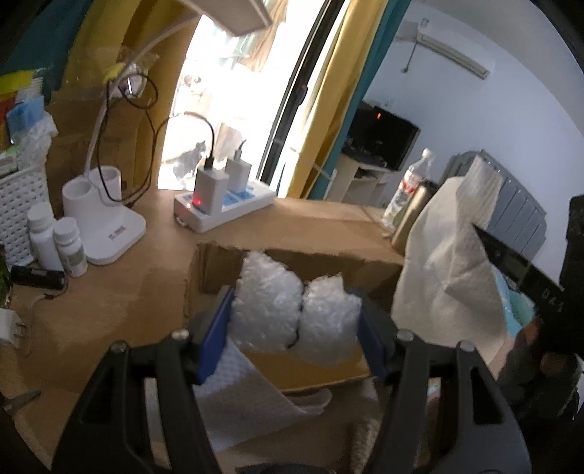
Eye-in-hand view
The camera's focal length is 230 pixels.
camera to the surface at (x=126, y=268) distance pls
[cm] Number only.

20.3

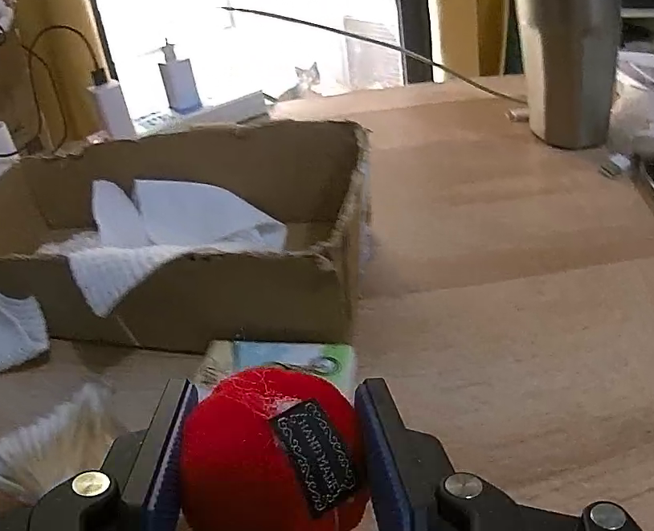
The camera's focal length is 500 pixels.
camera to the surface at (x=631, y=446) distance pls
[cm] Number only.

16.4

